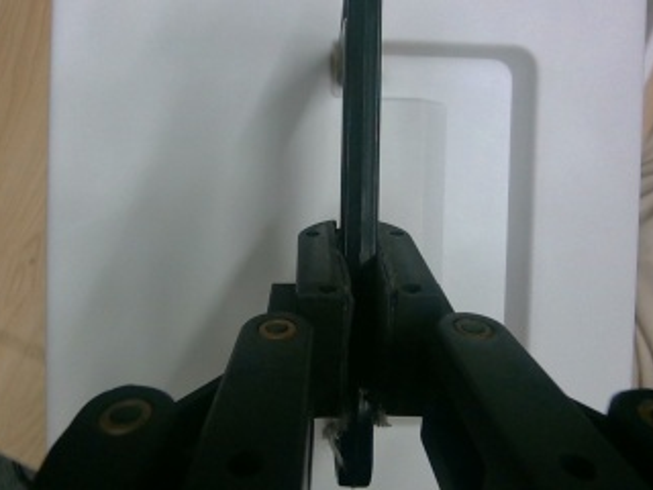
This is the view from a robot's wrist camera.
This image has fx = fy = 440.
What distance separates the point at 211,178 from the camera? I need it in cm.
17.1 cm
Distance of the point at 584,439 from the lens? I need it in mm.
53 mm
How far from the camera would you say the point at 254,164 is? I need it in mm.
171 mm
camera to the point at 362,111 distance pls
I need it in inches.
3.6 in
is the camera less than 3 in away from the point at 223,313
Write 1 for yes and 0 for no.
0
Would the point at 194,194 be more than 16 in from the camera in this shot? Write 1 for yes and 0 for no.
0
